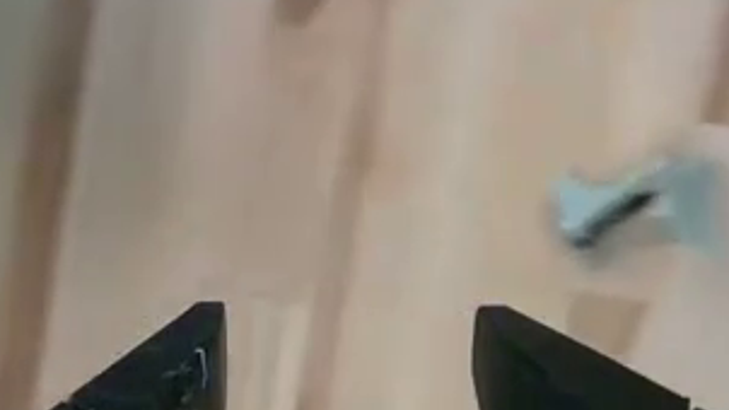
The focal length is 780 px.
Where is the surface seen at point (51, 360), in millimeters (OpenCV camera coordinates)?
(-104, 52, 250)

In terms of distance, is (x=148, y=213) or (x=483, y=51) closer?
(x=148, y=213)

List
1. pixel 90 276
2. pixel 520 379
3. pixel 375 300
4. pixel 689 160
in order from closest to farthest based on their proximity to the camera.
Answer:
pixel 520 379, pixel 90 276, pixel 375 300, pixel 689 160

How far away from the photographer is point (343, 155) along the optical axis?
0.271 meters

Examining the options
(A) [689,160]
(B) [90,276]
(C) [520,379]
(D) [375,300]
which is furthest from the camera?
(A) [689,160]

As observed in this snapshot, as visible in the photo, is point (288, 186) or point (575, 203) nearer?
point (288, 186)

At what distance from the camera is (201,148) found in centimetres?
25.8

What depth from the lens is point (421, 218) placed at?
0.280m

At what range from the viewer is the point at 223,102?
0.259 m

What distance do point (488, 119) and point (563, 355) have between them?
201 mm

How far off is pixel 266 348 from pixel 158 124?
3.36 inches

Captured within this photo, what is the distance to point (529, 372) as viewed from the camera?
0.088 m

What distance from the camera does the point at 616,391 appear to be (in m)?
0.080

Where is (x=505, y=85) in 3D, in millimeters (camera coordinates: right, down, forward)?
(49, -42, 284)

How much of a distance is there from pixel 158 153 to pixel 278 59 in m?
0.051

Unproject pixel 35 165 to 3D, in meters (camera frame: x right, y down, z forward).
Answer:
(-0.107, -0.013, 0.244)

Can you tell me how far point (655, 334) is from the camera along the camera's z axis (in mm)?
309

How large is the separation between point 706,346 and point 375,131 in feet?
0.512

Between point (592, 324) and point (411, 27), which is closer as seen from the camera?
point (411, 27)

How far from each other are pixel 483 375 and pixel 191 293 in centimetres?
17.5

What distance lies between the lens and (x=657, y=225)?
30.5cm

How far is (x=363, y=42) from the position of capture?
0.884ft
